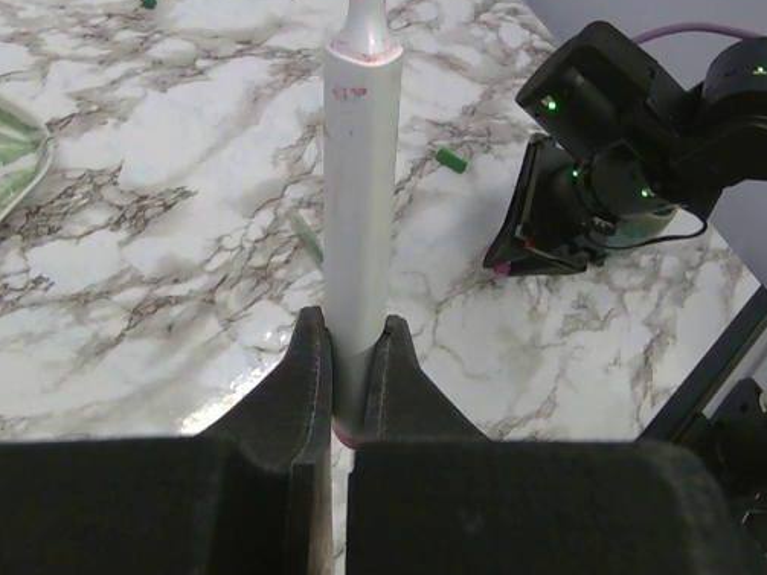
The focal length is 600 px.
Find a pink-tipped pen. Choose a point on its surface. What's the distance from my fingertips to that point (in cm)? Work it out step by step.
Where the fingertips would meet: at (367, 329), depth ≈ 14.9 cm
Pink-tipped pen: at (362, 142), depth ≈ 9.7 cm
Ahead = object depth − fingertip depth = 9.7 − 14.9 = -5.2 cm
Right of the fingertips ≈ 0.1 cm
Down from the fingertips ≈ -3.7 cm
Distance = √(ahead² + right² + down²) = √((-5.2)² + 0.1² + (-3.7)²) = 6.4 cm
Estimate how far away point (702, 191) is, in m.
0.358
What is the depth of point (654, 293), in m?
0.637
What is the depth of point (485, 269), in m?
0.552
